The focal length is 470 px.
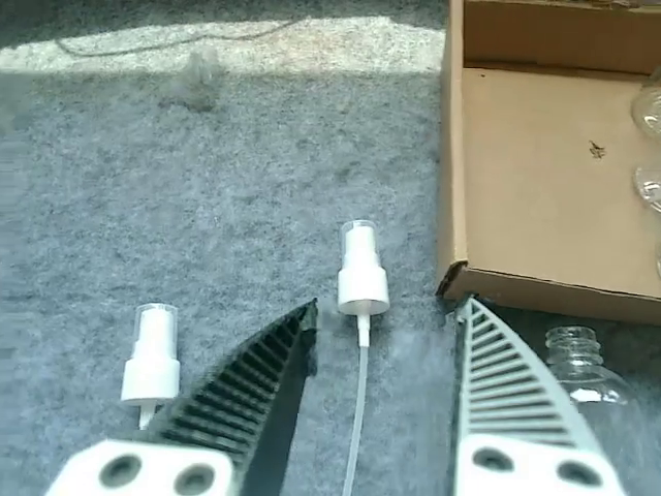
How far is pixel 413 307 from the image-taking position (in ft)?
0.705

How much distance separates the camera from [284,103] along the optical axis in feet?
0.873

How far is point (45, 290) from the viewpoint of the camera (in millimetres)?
224

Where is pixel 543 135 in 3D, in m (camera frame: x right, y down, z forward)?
(0.114, -0.059, 0.249)

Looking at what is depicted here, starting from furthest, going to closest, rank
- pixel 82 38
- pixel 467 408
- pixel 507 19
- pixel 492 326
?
1. pixel 82 38
2. pixel 507 19
3. pixel 492 326
4. pixel 467 408

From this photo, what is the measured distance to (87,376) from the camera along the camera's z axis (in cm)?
20.7

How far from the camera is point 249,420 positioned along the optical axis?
0.092m

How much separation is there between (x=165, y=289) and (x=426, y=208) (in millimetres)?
133

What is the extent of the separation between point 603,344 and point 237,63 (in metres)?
0.244

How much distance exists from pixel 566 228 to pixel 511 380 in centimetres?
15.7

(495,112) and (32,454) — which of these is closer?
(32,454)

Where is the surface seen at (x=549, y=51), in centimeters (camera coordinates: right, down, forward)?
(12.2, -10.8, 25.8)

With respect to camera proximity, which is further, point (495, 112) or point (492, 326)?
point (495, 112)

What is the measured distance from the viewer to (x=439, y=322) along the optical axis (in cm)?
21.2

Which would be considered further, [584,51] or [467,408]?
[584,51]

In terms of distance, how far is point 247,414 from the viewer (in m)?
0.093

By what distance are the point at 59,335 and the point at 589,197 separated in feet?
0.862

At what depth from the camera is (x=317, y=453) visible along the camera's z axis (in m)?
0.191

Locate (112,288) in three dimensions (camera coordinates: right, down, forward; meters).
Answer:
(-0.104, 0.020, 0.224)

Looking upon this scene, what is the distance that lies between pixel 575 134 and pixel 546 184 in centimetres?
3.7

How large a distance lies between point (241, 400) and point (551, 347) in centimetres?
14.3

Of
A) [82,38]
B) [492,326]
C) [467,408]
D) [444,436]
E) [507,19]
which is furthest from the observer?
[82,38]

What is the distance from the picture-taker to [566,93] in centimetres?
26.0
